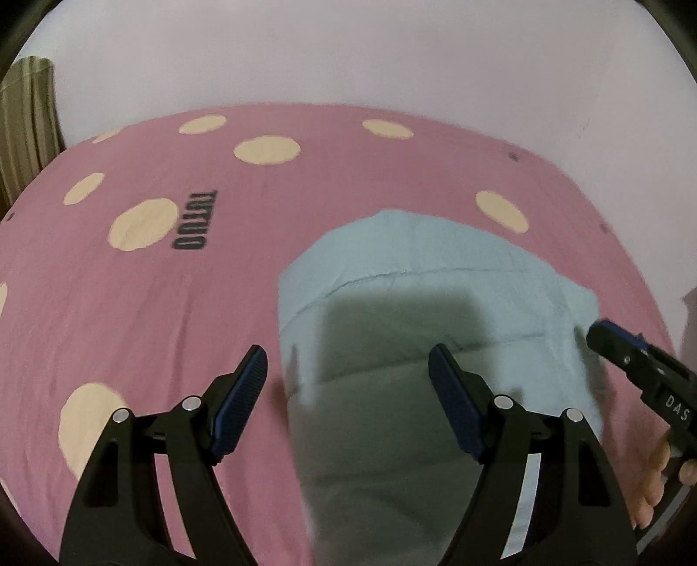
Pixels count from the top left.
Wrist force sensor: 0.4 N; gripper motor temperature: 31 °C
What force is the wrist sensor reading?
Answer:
The wrist force sensor is reading 0.4 N.
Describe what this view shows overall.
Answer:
A folded, light-coloured piece of fabric with seams across it lies on a larger patterned cloth. Dark gripper fingers reach in from the bottom, and another gripper comes in from the right with part of a hand beside it. Behind the cloth is a plain, light background.
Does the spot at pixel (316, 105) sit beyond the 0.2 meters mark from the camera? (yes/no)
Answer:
yes
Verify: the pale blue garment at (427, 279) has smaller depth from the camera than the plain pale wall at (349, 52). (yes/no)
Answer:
yes
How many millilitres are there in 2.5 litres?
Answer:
There are 2,500 millilitres in 2.5 litres.
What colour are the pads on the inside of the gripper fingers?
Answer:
The pads are dark blue.
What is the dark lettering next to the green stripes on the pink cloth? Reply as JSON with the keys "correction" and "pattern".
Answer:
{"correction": "The pink cloth does not have green stripes; the dark lettering is next to a cream spot.", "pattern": "cream spots"}
